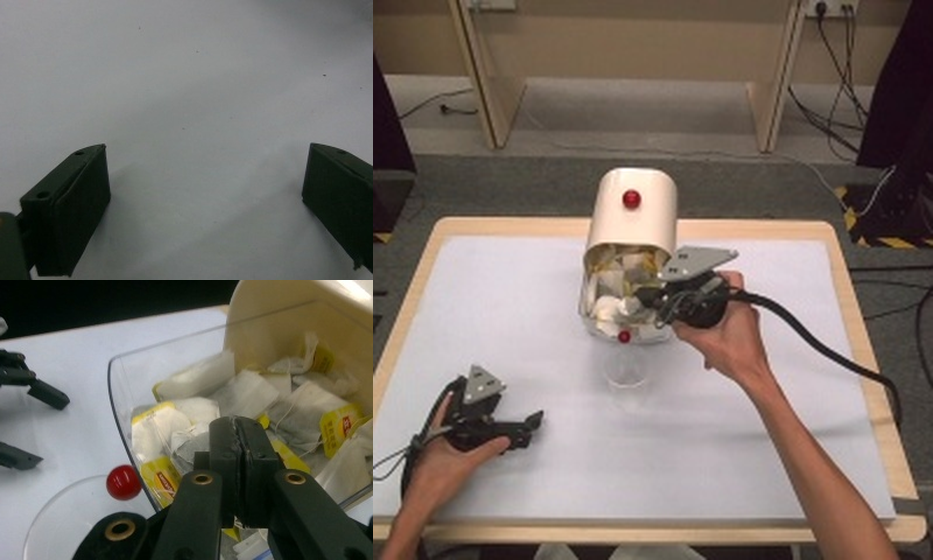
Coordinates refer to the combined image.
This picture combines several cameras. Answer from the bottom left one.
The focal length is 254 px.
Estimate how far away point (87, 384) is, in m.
0.34
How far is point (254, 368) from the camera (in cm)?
18.7
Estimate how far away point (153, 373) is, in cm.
36.8
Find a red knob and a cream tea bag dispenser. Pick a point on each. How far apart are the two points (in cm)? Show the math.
Red knob: at (124, 482), depth ≈ 11.8 cm
Cream tea bag dispenser: at (340, 327), depth ≈ 18.0 cm
Gap in the image plane ≈ 16.4 cm
Depth gap = 18.0 - 11.8 = 6.2 cm
Straight-line distance = sqrt(gap in the image plane^2 + depth gap^2) = sqrt(16.4^2 + 6.2^2) = 17.5 cm
